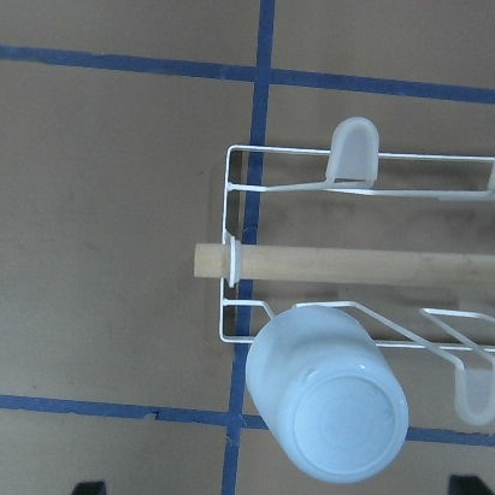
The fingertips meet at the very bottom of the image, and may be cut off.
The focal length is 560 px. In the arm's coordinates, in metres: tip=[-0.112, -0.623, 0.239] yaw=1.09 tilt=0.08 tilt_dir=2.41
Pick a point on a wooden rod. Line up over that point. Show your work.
Wooden rod: pixel (273, 264)
Going straight down, the gripper lands at: (252, 393)
Offset right in the image ≈ 0.007 m
Offset up in the image ≈ 0.065 m
Image right, in the arm's axes = (cos(yaw), sin(yaw)) = (cos(1.09), sin(1.09)) = (0.462, 0.887)
Image up, in the arm's axes = (-sin(yaw), cos(yaw)) = (-0.887, 0.462)
Move = offset right · image right + offset up · image up = 0.007 · (0.462, 0.887) + 0.065 · (-0.887, 0.462) = (-0.054, 0.036) m
Goal = tip + move = (-0.112, -0.623) + (-0.054, 0.036) = (-0.166, -0.587) m
Distance to move = √((-0.054)² + 0.036²) = 0.065 m
Lined up already (within 0.02 m)? 0.065 ≥ 0.02, so no
